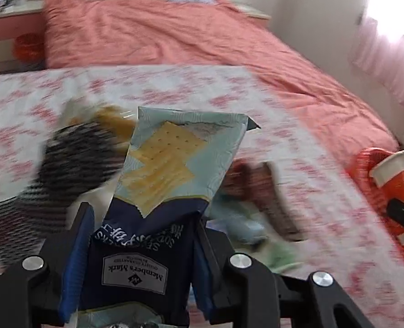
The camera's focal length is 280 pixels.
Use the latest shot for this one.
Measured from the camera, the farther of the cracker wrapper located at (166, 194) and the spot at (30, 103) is the spot at (30, 103).
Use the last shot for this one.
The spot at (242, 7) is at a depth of 2369 mm.
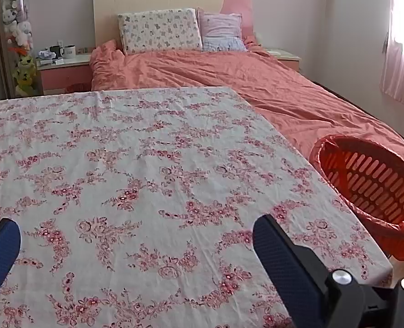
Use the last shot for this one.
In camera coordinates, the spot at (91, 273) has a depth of 237 mm.
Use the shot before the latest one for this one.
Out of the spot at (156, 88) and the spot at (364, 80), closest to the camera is the spot at (156, 88).
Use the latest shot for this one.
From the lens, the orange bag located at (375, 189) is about 566 mm away.
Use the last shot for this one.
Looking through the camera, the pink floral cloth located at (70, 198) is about 316 mm away.
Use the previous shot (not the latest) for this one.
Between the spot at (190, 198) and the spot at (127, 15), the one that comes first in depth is the spot at (190, 198).
